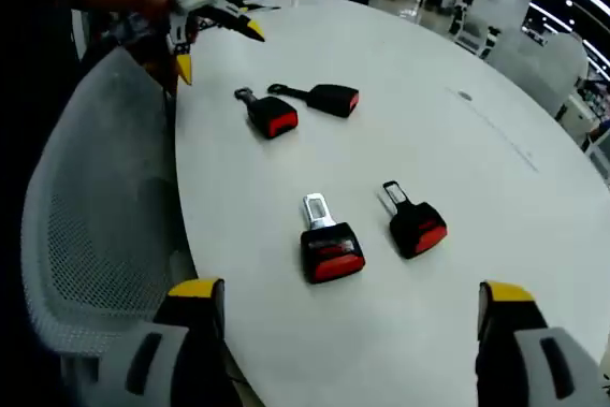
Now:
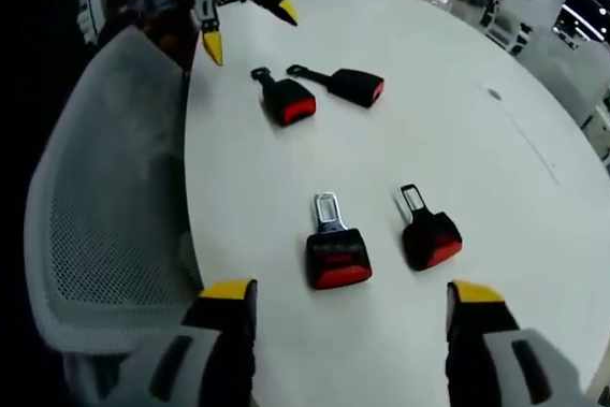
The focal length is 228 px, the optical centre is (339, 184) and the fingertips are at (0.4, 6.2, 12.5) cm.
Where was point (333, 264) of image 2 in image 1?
[328, 256]
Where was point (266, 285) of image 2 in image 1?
[264, 283]
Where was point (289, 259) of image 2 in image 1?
[284, 257]
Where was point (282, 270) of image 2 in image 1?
[278, 267]
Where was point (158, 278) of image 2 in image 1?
[155, 286]
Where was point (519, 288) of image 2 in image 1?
[512, 270]
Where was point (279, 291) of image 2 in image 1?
[277, 288]
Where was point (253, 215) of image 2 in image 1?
[246, 220]
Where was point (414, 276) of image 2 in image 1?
[404, 264]
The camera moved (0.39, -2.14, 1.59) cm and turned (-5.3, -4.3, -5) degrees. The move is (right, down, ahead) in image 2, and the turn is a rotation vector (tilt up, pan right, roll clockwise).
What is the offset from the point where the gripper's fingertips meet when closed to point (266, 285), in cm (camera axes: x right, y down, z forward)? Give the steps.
In image 1: (264, 283)
Lens distortion: large, but it mostly cancels out here
Corrected for the turn = (264, 283) rotated by (5.3, 4.3, 5) degrees = (278, 251)
Parallax in y = 251 − 285 = -34 px
Pixels from centre = 251 − 184 = 67 px
Depth = (focal length × move down − pixels from centre × move ahead) ÷ parallax = (228 × (-2.14) − 67 × 1.59) ÷ (-34) = (-487.92 − 106.53) ÷ (-34) = -594.45 ÷ (-34) = 17.5 cm
Right of the camera ≈ -6.2 cm
Down from the camera ≈ 8.6 cm
From the fingertips = (right, down, depth) − fingertips = (-6.2, 8.6, 17.5) − (0.4, 6.2, 12.5) = (-6.6, 2.4, 5.0) cm
Between the fingers? no
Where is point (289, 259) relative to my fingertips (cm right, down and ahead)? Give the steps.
In image 1: (284, 257)
Lens distortion: small
Corrected for the turn = (284, 257) rotated by (5.3, 4.3, 5) degrees = (298, 229)
Parallax in y = 229 − 259 = -30 px
Pixels from centre = 229 − 184 = 45 px
Depth = (focal length × move down − pixels from centre × move ahead) ÷ parallax = (228 × (-2.14) − 45 × 1.59) ÷ (-30) = (-487.92 − 71.55) ÷ (-30) = -559.47 ÷ (-30) = 18.6 cm
Right of the camera ≈ -4.4 cm
Down from the camera ≈ 6.5 cm
From the fingertips = (right, down, depth) − fingertips = (-4.4, 6.5, 18.6) − (0.4, 6.2, 12.5) = (-4.8, 0.3, 6.1) cm
Between the fingers? no
